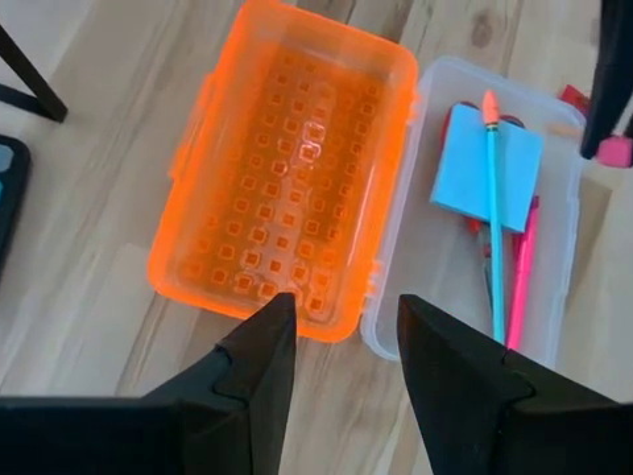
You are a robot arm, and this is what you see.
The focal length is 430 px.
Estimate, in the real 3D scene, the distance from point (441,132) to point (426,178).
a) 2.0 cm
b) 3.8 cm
b
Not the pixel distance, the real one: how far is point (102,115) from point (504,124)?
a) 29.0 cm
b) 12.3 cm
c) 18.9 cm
a
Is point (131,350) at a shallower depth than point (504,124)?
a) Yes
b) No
a
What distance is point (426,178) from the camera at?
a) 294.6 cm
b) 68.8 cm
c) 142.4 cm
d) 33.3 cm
d
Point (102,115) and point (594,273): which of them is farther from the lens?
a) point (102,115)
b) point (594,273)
b
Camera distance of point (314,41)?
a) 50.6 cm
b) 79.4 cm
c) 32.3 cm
c
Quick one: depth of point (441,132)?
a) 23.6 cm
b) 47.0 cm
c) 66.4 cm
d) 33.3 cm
d
